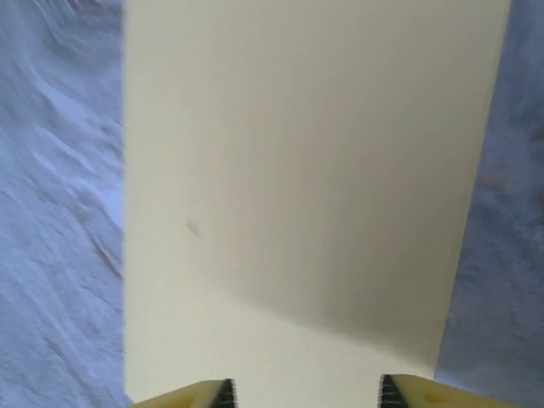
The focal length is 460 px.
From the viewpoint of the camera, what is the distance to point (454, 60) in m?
0.09

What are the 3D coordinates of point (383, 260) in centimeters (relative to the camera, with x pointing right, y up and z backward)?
(2.5, -1.3, -10.2)

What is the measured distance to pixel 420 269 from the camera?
9.7 centimetres

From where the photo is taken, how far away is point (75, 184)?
15.7 centimetres

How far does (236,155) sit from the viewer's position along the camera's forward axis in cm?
11.9

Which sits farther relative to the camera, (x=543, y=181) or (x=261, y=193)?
(x=261, y=193)

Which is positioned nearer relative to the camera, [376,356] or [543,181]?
[543,181]

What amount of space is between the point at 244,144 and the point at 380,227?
0.04 m

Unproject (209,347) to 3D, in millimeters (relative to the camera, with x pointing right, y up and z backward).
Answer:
(-18, -43, -137)

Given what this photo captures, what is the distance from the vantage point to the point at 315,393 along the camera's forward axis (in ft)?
0.39

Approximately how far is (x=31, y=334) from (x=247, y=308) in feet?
0.38

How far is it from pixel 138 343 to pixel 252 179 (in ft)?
0.25

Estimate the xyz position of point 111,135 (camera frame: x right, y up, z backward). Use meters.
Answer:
(-0.049, 0.021, -0.143)

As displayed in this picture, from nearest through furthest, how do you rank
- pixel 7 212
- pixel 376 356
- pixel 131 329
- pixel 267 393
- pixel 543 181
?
1. pixel 543 181
2. pixel 376 356
3. pixel 267 393
4. pixel 131 329
5. pixel 7 212

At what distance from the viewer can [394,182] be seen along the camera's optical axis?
0.10m

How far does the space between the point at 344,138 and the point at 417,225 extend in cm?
2.5

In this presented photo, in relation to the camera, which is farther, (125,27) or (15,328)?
(15,328)

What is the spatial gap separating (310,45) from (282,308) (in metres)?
0.07

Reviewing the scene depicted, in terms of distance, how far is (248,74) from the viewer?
113mm

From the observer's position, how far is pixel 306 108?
0.11 m

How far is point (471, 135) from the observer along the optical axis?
0.09m

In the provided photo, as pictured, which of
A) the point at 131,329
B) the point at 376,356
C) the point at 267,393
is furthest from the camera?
the point at 131,329

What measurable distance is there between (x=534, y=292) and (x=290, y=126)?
6.3 centimetres
